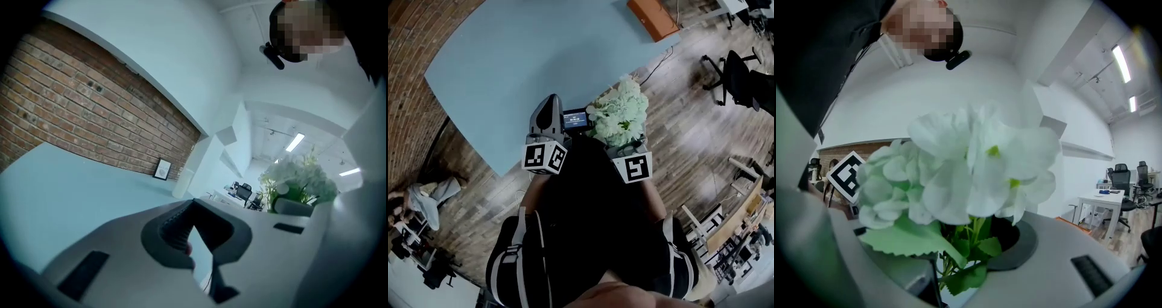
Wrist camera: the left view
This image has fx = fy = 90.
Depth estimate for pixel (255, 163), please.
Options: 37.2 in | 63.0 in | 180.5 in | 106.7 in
180.5 in
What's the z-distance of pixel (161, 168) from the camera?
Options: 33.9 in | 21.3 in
33.9 in
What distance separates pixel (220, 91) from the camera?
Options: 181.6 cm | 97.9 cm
97.9 cm
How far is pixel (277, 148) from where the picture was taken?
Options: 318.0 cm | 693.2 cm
318.0 cm
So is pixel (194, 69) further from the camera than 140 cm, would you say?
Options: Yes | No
No
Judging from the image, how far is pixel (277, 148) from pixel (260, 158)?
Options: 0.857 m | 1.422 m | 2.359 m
1.422 m
